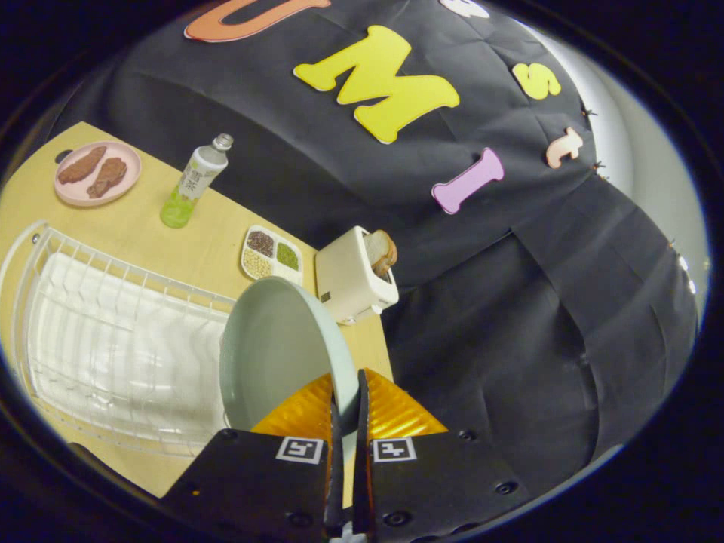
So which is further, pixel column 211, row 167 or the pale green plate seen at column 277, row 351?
pixel column 211, row 167

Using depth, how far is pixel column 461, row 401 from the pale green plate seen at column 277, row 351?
85.4 centimetres

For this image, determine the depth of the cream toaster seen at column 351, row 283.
51.7 centimetres

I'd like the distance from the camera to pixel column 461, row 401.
73.4 centimetres

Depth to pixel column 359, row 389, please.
11.7 centimetres

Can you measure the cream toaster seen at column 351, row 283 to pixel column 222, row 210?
37.2 centimetres

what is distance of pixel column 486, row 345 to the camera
80.0 centimetres

